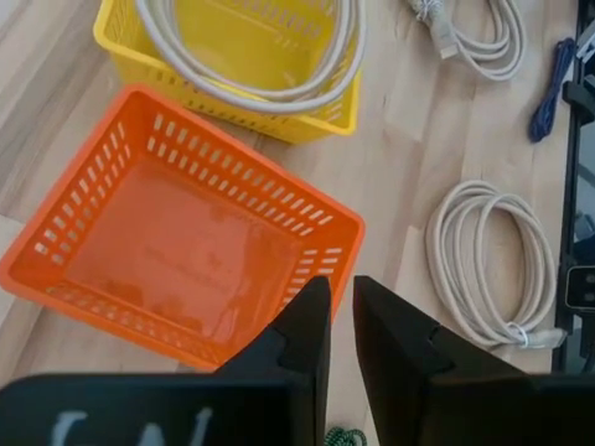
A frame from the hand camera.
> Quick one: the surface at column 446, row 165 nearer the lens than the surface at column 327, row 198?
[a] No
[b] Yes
a
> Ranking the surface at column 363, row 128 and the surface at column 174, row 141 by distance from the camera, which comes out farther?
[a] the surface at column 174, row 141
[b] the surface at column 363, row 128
b
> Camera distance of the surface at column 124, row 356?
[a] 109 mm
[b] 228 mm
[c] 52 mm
b
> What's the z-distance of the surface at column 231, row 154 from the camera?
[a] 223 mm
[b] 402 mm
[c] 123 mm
a
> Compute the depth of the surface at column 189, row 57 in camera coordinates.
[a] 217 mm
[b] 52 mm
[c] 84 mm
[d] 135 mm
a
